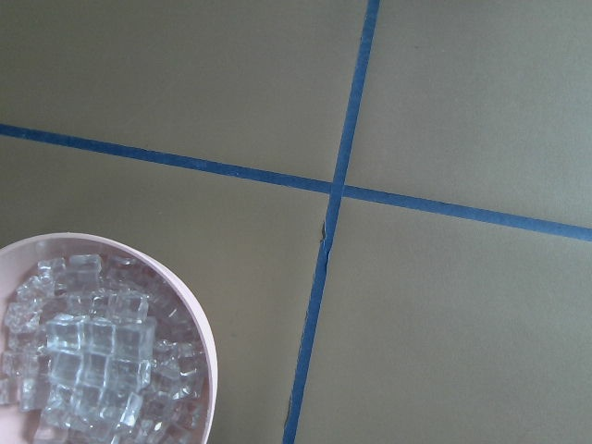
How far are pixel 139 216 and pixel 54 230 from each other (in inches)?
3.18

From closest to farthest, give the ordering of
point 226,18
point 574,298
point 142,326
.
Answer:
point 142,326
point 574,298
point 226,18

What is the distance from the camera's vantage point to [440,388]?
355 mm

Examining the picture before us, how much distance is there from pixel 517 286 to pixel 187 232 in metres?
0.283

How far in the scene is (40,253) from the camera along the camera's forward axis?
0.311 m

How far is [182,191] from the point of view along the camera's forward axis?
14.88 inches

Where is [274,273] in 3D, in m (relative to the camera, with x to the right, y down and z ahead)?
(-0.020, 0.046, 0.369)

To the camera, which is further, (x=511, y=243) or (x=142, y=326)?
(x=511, y=243)

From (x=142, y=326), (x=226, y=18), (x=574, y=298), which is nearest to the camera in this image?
(x=142, y=326)

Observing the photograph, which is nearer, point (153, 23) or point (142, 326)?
point (142, 326)

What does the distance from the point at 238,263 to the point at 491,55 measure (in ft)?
0.916

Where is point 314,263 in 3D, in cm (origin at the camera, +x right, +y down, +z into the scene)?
(1.4, 3.7, 36.7)

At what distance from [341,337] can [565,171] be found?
9.13 inches

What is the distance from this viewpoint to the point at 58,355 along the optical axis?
31.9cm

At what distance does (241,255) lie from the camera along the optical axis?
1.219 ft

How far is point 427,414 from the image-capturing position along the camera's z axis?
1.166 ft

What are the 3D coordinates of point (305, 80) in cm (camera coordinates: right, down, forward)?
(0.7, -12.2, 37.3)

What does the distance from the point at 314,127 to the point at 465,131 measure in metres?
0.128

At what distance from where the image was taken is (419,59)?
0.366m

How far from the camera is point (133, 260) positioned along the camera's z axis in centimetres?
32.7

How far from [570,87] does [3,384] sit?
1.693ft

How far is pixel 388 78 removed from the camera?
36.8 centimetres

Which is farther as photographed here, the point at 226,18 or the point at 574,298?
the point at 226,18
